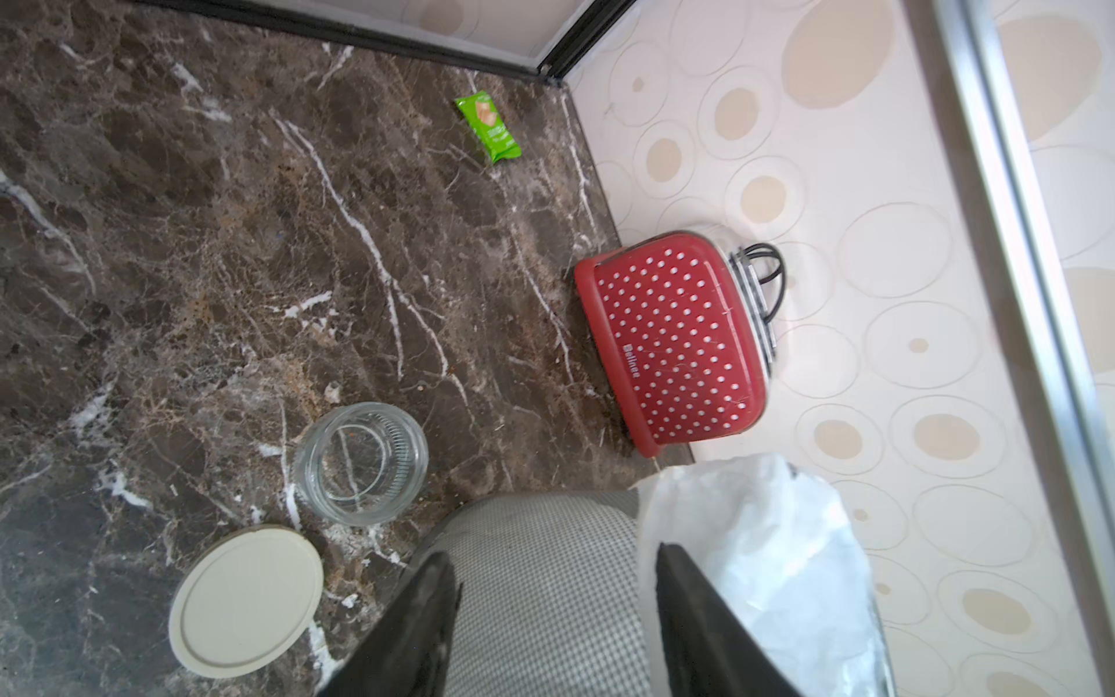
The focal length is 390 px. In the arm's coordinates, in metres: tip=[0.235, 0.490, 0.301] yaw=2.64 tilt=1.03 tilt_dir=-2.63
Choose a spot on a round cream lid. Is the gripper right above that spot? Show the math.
Round cream lid: at (250, 591)
Where the gripper would land: (309, 519)
Offset right in the picture: about -0.030 m
Offset up in the picture: about -0.039 m
Picture right, in the arm's axes = (cos(yaw), sin(yaw)) = (cos(2.64), sin(2.64)) = (-0.877, 0.481)
Picture up, in the arm's axes = (-sin(yaw), cos(yaw)) = (-0.481, -0.877)
Move = offset right * picture right + offset up * picture up = -0.030 * (-0.877, 0.481) + (-0.039) * (-0.481, -0.877) = (0.045, 0.020) m
Target = tip + move = (0.235, 0.490) + (0.045, 0.020) = (0.280, 0.510) m
Length of the move = sqrt(0.045^2 + 0.020^2) = 0.049 m
Lined up (within 0.02 m)? 0.049 >= 0.02, so no
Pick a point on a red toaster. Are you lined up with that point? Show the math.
Red toaster: at (679, 313)
Where the gripper would land: (309, 519)
Offset right in the picture: about 0.316 m
Offset up in the picture: about 0.211 m
Picture right, in the arm's axes = (cos(yaw), sin(yaw)) = (cos(2.64), sin(2.64)) = (-0.877, 0.481)
Picture up, in the arm's axes = (-sin(yaw), cos(yaw)) = (-0.481, -0.877)
Move = offset right * picture right + offset up * picture up = 0.316 * (-0.877, 0.481) + 0.211 * (-0.481, -0.877) = (-0.379, -0.033) m
Target = tip + move = (0.235, 0.490) + (-0.379, -0.033) = (-0.144, 0.457) m
Length of the move = sqrt((-0.379)^2 + (-0.033)^2) = 0.380 m
Lined up (within 0.02 m)? 0.380 >= 0.02, so no
